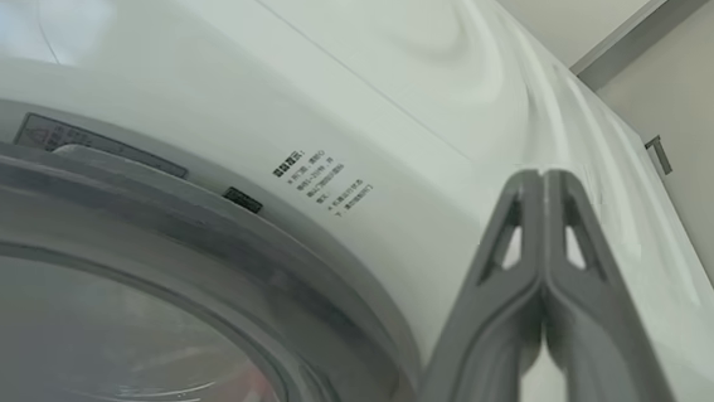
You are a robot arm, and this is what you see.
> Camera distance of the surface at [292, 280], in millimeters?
341 millimeters
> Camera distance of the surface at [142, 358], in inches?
21.9 inches
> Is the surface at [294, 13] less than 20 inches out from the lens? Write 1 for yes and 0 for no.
1
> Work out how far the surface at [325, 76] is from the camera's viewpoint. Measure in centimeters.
34.1 centimeters
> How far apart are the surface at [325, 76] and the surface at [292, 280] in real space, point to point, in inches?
4.2 inches
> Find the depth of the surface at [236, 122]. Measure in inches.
13.0 inches
